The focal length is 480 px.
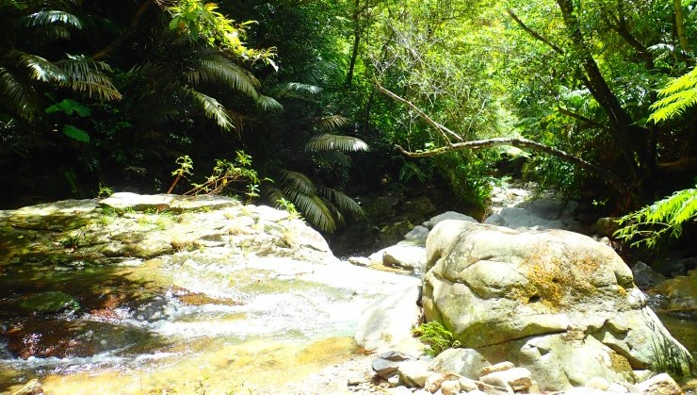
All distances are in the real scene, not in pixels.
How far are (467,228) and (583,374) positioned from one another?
1.45 meters

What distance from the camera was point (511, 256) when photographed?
11.5 ft

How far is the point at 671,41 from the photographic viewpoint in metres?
7.13

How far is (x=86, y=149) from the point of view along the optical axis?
8562 mm

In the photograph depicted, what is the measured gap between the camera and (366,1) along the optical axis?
13125 millimetres

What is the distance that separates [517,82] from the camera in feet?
29.0

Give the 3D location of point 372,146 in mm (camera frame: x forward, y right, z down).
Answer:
(13125, 655, -1387)

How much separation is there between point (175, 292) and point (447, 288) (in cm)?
284

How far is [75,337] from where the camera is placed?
3766 millimetres

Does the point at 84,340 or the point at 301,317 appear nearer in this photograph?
the point at 84,340

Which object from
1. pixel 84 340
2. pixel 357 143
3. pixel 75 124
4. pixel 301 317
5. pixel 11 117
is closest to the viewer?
pixel 84 340

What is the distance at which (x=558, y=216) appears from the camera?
34.1 feet

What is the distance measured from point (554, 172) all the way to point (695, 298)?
511 centimetres

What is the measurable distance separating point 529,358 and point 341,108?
33.5 feet

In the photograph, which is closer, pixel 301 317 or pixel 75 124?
pixel 301 317

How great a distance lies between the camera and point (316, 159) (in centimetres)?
1142

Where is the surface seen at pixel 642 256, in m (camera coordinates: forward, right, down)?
(7.68, 4.70, 0.95)

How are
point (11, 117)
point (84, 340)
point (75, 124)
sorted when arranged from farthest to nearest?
point (75, 124) → point (11, 117) → point (84, 340)

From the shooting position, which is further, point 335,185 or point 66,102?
point 335,185

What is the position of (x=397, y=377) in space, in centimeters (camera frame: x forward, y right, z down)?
(306, 31, 114)

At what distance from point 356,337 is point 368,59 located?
10.7 meters

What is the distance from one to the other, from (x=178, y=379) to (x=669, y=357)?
3277 mm

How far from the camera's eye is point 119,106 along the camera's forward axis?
9.15 meters
